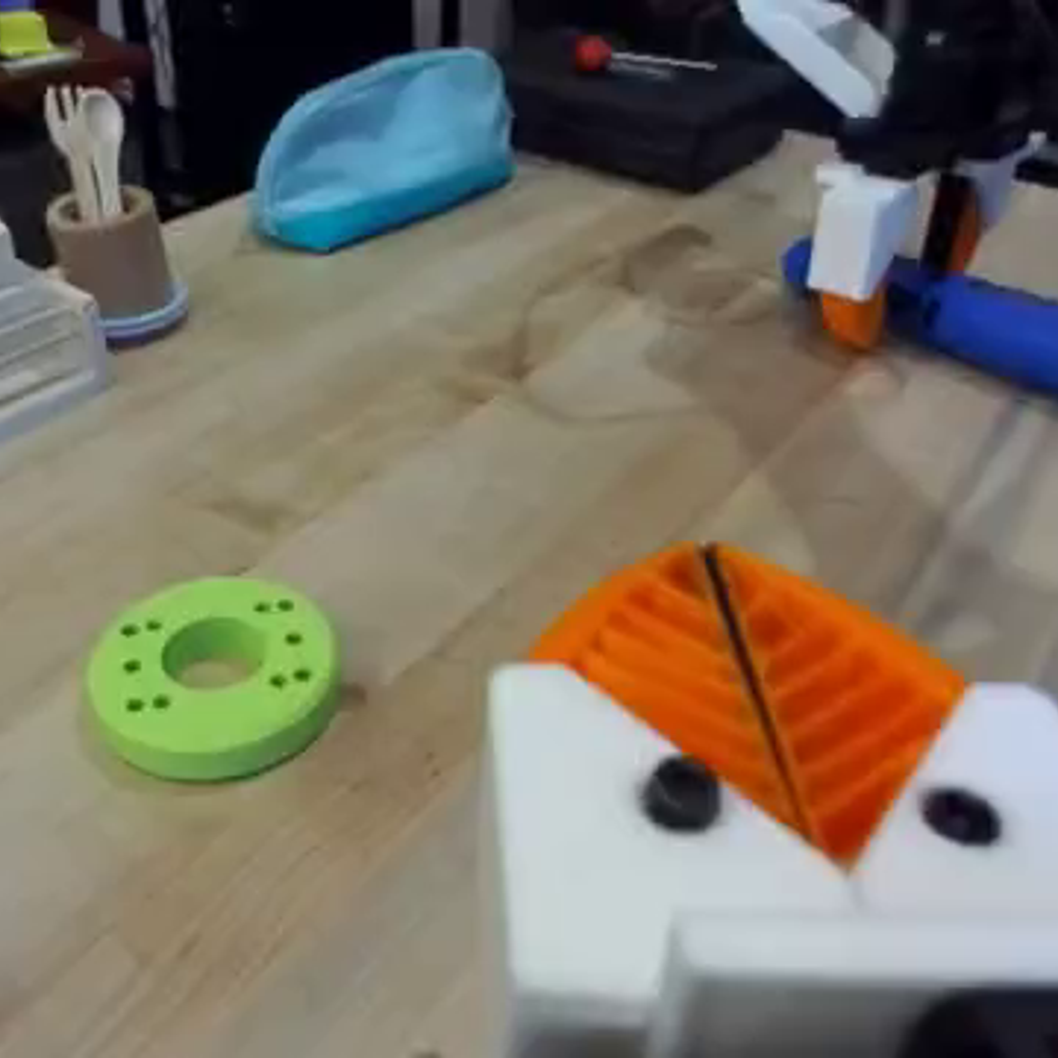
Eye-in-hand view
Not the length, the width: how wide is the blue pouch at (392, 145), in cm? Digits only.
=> 9.8
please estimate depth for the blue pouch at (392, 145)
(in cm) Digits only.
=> 72.5
